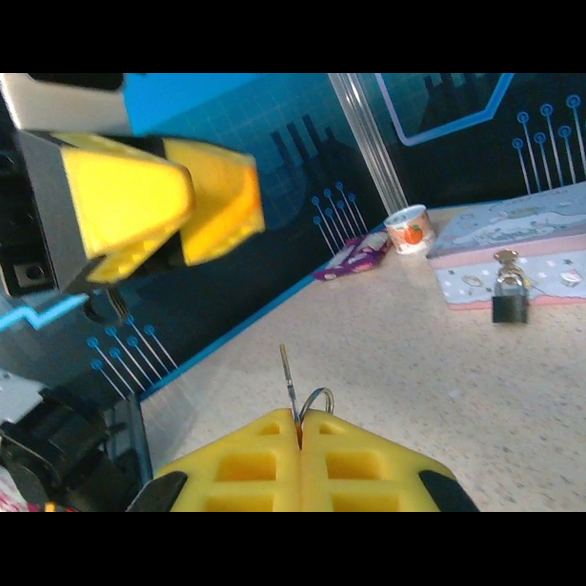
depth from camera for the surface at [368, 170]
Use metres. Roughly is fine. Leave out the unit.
0.90
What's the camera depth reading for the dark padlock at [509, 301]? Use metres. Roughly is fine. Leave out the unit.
0.37
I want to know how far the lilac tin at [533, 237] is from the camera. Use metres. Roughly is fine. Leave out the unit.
0.36
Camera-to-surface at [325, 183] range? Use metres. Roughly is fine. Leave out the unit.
0.86
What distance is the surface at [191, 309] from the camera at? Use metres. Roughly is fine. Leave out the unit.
0.76
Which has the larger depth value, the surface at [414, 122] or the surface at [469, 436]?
surface at [414, 122]
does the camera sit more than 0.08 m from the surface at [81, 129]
Yes.
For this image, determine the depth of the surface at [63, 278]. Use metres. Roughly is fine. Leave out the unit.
0.13
